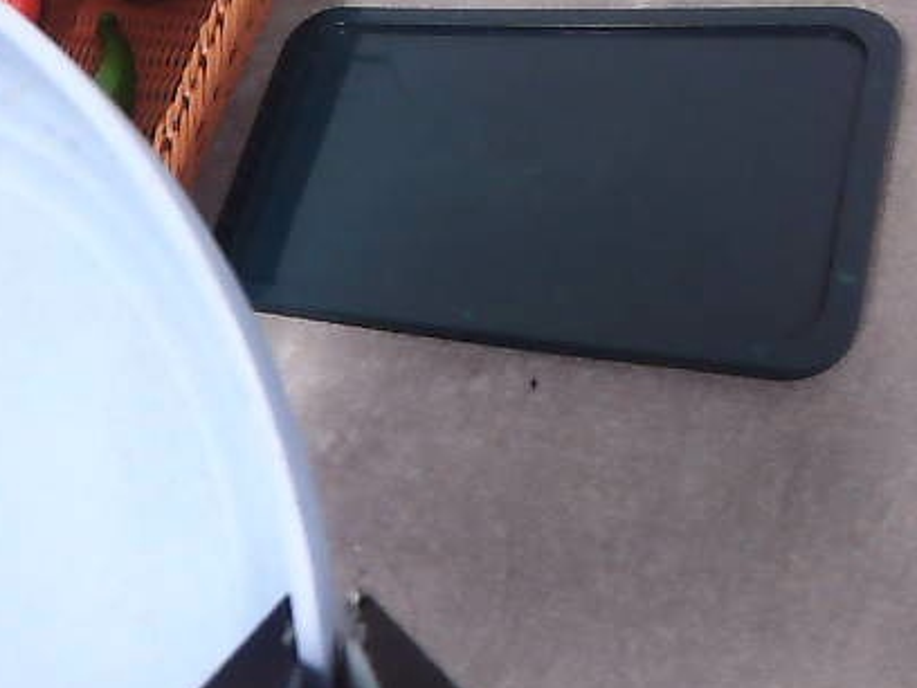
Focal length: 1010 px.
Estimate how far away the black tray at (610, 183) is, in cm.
43.1
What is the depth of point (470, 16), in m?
0.471
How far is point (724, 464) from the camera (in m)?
0.363
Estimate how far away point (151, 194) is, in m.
0.118
